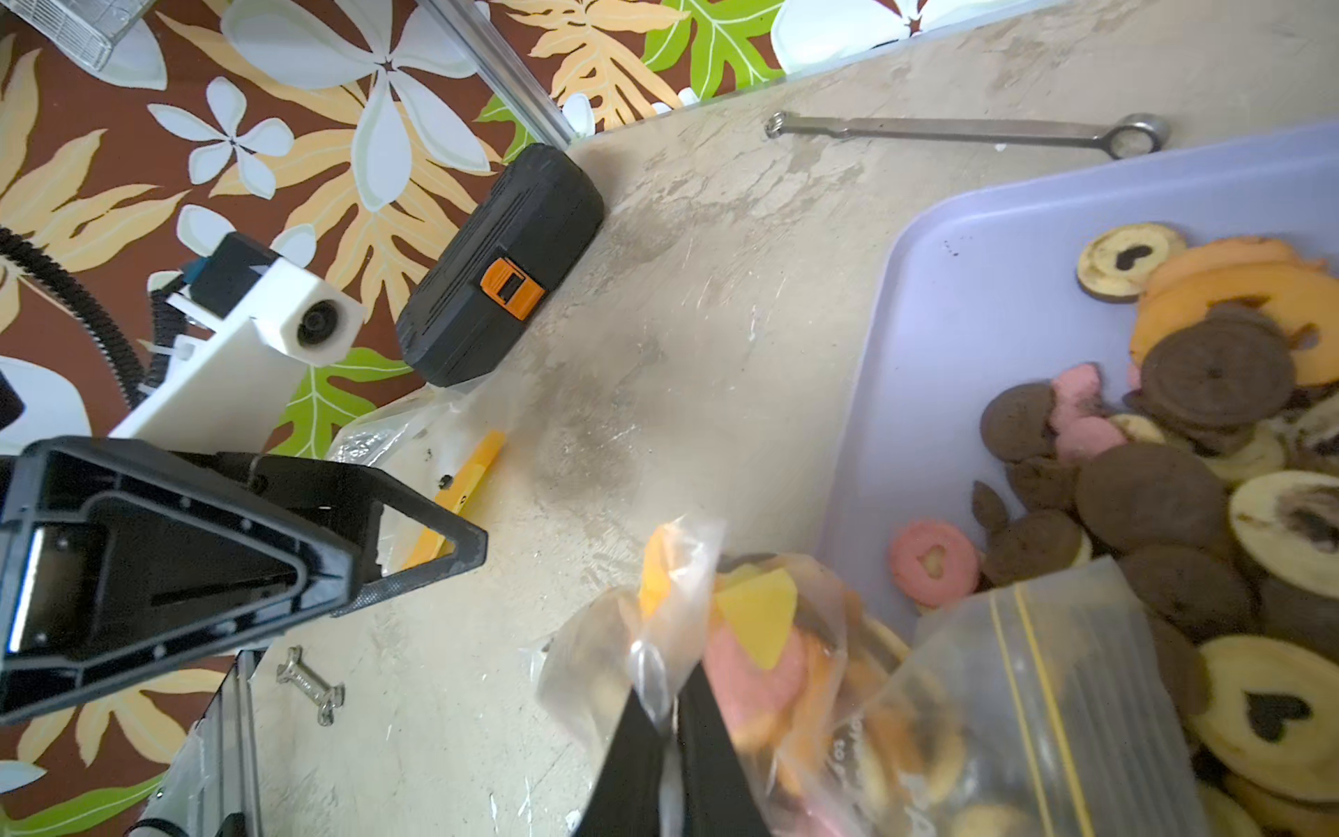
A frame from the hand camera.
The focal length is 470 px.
How long does the black case measure from end to end (centimeters)? Number only.
24
Find the depth of the black case. I need it in centimeters. Number only.
43
Give me the range from the camera to the long wrench. I need it in centimeters. Number only.
26
